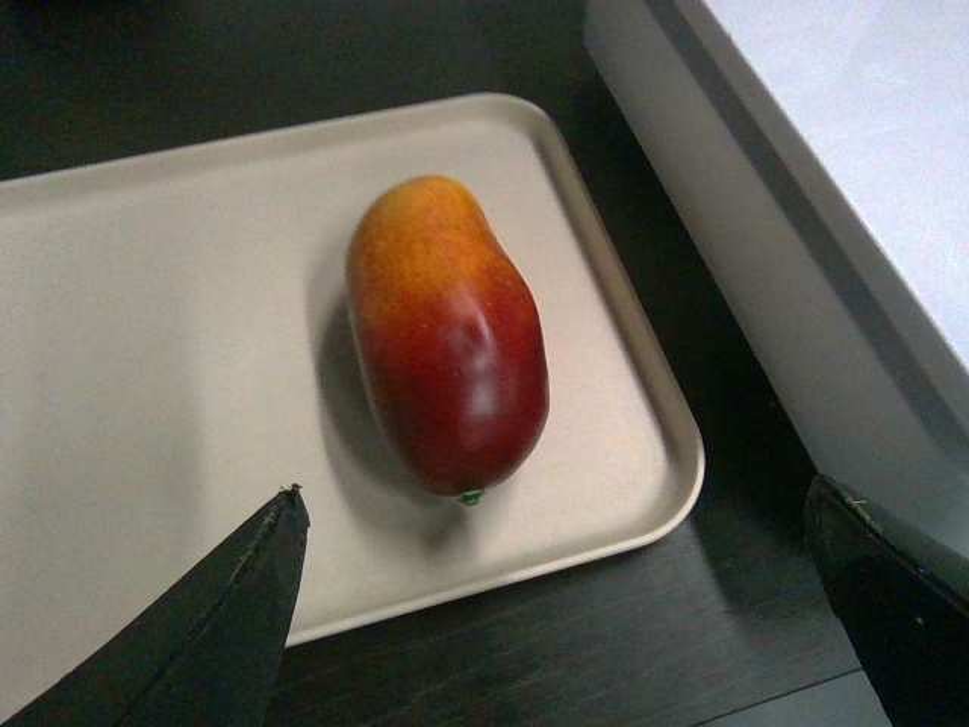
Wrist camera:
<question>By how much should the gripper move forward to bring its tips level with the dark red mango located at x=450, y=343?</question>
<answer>83 mm.</answer>
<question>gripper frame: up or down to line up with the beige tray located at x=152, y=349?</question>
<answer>Down.</answer>
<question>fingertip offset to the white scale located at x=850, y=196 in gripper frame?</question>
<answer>Right 84 mm, then up 30 mm, then forward 86 mm.</answer>
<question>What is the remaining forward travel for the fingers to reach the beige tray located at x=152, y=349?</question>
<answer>137 mm.</answer>
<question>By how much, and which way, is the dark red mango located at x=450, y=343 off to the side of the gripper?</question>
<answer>Left 22 mm.</answer>
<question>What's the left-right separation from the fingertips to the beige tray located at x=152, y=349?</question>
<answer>Left 144 mm.</answer>
